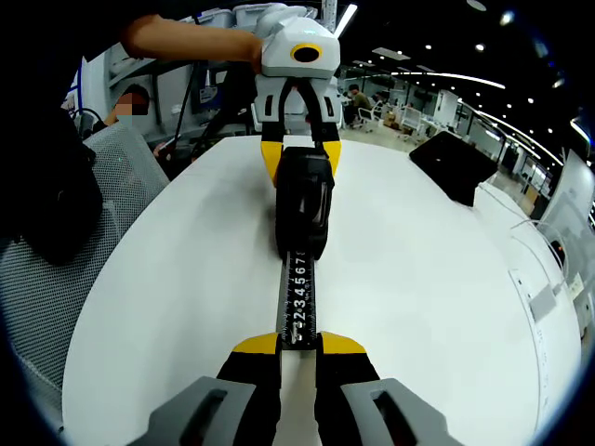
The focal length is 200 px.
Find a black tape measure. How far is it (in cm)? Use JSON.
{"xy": [298, 334], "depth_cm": 11.7}
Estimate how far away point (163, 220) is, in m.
0.22
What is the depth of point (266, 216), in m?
0.23
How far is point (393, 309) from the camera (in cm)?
14.9
